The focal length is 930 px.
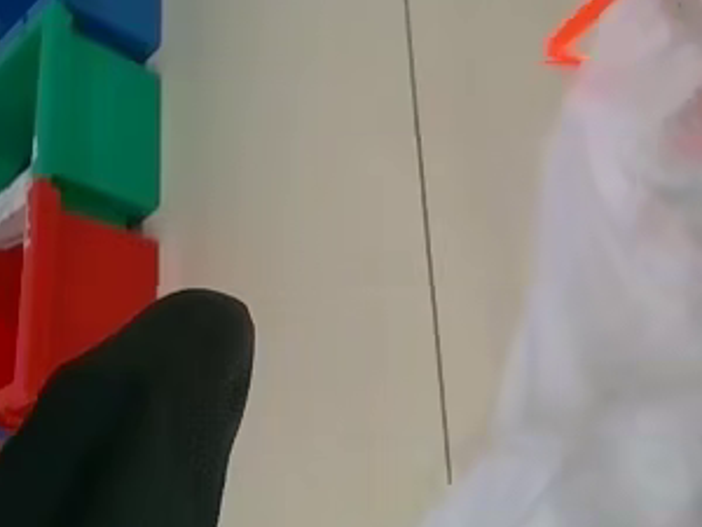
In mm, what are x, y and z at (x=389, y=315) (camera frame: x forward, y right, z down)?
(383, 16, 21)

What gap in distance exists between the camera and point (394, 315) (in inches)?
14.96

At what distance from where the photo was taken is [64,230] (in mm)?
529

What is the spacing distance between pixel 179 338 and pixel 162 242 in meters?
0.486

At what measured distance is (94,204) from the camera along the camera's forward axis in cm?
56.5

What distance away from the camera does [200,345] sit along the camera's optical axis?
9.0cm

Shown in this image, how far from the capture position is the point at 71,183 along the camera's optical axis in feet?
1.788

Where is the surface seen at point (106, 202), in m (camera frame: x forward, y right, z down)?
(0.566, -0.142, -0.036)

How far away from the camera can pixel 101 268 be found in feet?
1.754

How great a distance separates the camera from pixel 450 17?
1.312 ft

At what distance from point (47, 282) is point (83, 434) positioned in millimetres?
454

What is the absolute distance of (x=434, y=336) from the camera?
35.8 cm

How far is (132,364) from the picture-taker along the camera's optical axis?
8.0 centimetres

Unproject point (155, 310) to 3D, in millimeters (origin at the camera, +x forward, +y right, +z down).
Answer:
(95, -19, 5)
